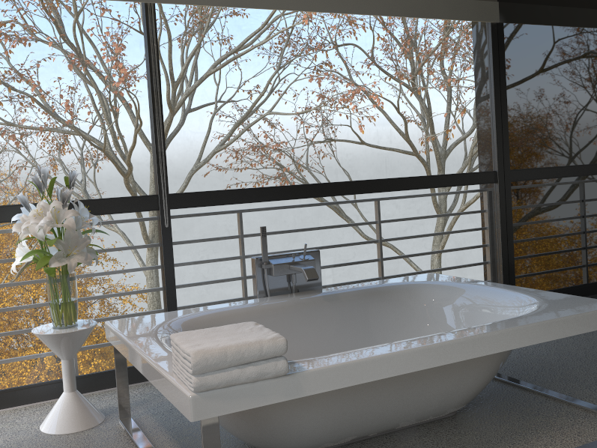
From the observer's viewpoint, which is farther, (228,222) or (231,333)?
(228,222)

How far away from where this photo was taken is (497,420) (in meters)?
2.98

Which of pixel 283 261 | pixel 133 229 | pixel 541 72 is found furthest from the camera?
pixel 133 229

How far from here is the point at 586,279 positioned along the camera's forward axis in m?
4.47

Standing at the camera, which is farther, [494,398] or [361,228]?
[361,228]

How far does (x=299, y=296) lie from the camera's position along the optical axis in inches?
139

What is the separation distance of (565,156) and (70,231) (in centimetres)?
325

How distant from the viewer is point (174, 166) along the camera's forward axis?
5.49 m

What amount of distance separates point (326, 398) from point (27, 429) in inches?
63.8

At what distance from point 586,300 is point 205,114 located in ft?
11.7

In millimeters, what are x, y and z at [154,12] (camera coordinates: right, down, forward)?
(-830, -1220, 3793)

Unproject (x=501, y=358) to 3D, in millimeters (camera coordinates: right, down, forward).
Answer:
(880, 583, 2912)

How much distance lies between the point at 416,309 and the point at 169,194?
156 cm

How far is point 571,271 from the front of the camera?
4.58 metres

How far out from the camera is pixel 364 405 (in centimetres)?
261

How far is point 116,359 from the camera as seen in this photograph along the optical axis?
3.19 meters

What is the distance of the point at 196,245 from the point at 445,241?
49.4ft

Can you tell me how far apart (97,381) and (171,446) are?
40.4 inches

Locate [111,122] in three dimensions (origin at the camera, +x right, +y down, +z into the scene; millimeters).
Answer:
(-4201, -2277, 14778)

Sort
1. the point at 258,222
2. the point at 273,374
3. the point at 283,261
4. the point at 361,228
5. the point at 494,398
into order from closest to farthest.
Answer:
the point at 273,374, the point at 494,398, the point at 283,261, the point at 258,222, the point at 361,228

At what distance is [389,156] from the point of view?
6.35 metres

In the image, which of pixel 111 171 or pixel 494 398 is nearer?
pixel 494 398

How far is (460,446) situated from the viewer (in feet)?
8.97
